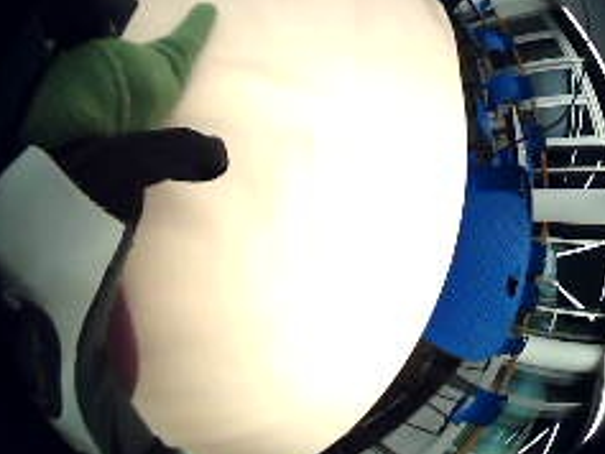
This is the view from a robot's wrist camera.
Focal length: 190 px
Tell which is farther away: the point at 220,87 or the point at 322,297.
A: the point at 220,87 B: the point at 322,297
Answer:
B: the point at 322,297
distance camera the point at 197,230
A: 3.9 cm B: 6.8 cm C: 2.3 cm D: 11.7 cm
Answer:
B: 6.8 cm
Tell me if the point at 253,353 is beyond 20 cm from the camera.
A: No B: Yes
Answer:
A: No
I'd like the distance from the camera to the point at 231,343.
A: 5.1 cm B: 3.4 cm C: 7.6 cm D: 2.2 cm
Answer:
C: 7.6 cm
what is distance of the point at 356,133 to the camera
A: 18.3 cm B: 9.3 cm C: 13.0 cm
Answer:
B: 9.3 cm
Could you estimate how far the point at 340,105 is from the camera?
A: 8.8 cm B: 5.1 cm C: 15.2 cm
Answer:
A: 8.8 cm
